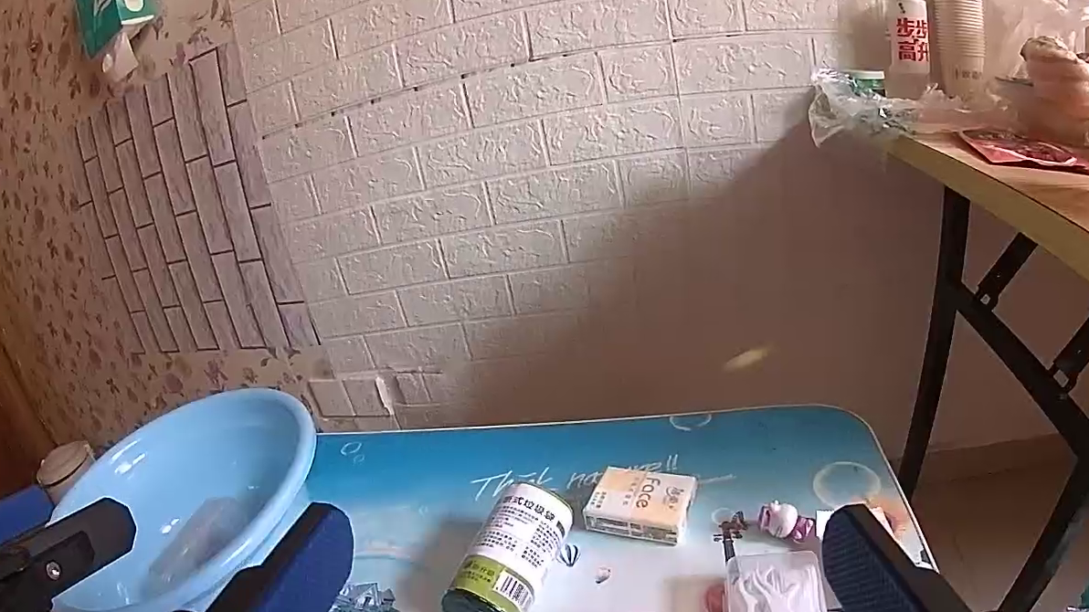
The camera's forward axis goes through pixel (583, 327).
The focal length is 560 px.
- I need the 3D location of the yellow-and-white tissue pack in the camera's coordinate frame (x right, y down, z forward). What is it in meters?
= (0.033, 0.102, 0.343)
